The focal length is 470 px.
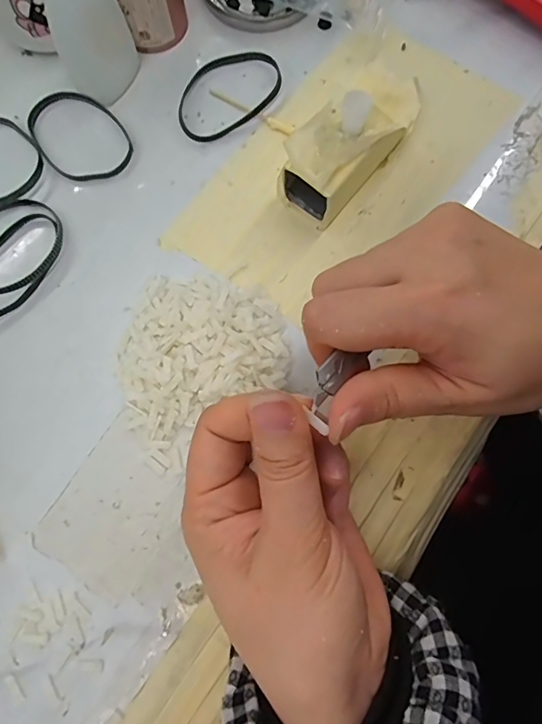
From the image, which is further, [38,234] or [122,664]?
[38,234]

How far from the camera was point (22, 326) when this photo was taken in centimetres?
25.4

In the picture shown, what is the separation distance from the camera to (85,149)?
27.7 cm

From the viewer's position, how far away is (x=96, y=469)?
23.6cm

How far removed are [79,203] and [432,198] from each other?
0.660 feet

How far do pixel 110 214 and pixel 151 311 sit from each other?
0.214ft

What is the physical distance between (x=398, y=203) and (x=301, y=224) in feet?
0.186

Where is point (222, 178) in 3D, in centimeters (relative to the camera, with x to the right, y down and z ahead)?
(-2.8, -10.6, 27.4)

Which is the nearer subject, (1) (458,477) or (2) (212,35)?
(1) (458,477)

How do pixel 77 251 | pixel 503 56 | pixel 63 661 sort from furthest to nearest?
pixel 503 56 → pixel 77 251 → pixel 63 661

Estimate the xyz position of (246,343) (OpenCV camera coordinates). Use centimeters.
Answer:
(-1.3, -0.9, 23.9)

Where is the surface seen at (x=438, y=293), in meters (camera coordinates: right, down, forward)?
(0.054, -0.022, 0.153)

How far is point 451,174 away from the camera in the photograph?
27.1 centimetres

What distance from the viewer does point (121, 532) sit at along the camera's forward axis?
22.8 centimetres

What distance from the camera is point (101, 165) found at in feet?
0.901

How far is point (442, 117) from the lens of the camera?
28.0 cm

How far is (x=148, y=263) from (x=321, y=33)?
0.184m

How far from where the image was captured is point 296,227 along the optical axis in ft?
0.868

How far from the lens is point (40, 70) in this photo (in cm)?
29.0

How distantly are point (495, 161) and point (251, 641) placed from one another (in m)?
0.276

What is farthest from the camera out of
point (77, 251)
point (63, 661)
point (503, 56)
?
point (503, 56)

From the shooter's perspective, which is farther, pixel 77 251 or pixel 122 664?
pixel 77 251

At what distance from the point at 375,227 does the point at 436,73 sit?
0.366ft
